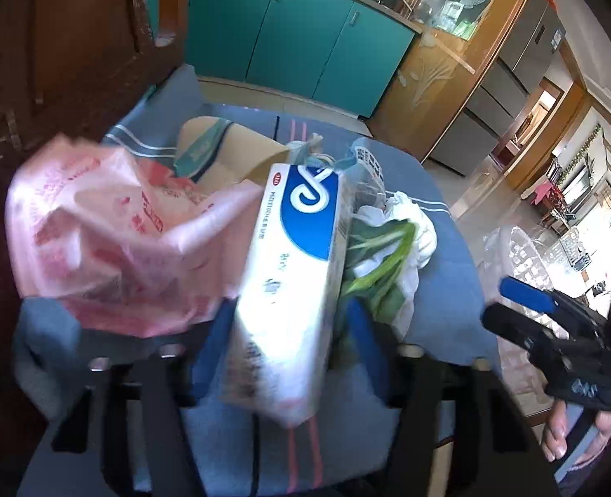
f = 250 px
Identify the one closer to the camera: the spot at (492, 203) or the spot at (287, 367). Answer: spot at (287, 367)
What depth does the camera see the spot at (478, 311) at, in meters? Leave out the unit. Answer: 0.232
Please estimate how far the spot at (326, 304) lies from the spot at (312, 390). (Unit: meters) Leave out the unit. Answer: 0.038
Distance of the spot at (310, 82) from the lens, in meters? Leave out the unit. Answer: 1.292
